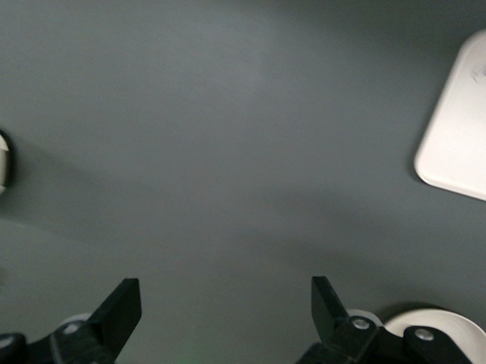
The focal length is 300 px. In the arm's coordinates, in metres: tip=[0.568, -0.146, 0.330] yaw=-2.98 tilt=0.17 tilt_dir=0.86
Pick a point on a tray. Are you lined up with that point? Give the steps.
Tray: at (455, 144)
Spot straight below the gripper: (265, 182)
Gap right in the image ≈ 0.286 m
Gap up in the image ≈ 0.060 m
Image right, in the arm's axes = (cos(yaw), sin(yaw)) = (cos(-2.98), sin(-2.98)) = (-0.987, -0.161)
Image up, in the arm's axes = (-sin(yaw), cos(yaw)) = (0.161, -0.987)
Move = gap right × image right + gap up × image up = 0.286 × (-0.987, -0.161) + 0.060 × (0.161, -0.987) = (-0.273, -0.105) m
Goal = tip + move = (0.568, -0.146) + (-0.273, -0.105) = (0.295, -0.251) m
Distance to move = √((-0.273)² + (-0.105)²) = 0.292 m
Lined up (within 0.02 m)? 0.292 ≥ 0.02, so no
